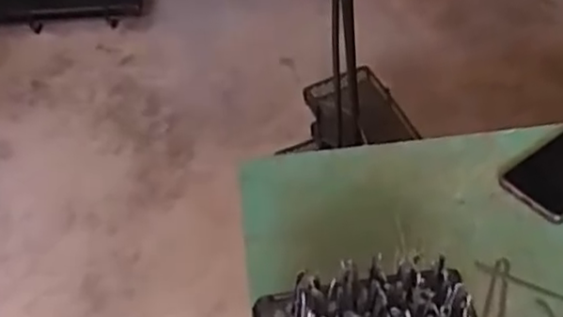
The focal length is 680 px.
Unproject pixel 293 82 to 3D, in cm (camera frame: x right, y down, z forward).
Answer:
(3.7, -20.3, 179.4)

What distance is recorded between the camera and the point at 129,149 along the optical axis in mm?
1670

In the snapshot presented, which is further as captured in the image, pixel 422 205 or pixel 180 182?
pixel 180 182

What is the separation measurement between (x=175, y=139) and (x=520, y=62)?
93.5 centimetres

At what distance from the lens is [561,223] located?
62.3cm

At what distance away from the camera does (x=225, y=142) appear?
171.4 centimetres

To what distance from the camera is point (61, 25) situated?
7.171 ft

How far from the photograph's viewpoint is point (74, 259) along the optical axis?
1.503 m

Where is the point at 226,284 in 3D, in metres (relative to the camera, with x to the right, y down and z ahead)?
(-0.102, 0.241, 1.337)

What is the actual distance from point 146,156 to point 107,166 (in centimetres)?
10.5

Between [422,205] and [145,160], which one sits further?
[145,160]

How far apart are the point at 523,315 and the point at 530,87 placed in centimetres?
131.0

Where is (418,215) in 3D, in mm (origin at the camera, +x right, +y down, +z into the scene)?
(129, 53, 627)

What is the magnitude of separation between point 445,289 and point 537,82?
1.464m

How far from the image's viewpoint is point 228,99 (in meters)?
1.870

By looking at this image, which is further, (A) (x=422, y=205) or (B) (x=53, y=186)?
(B) (x=53, y=186)

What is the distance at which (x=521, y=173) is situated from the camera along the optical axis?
66.4 cm

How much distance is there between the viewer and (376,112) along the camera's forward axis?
4.711ft

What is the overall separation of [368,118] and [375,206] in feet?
2.679

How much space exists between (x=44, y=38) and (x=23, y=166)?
0.595 metres

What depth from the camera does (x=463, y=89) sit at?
5.887 feet
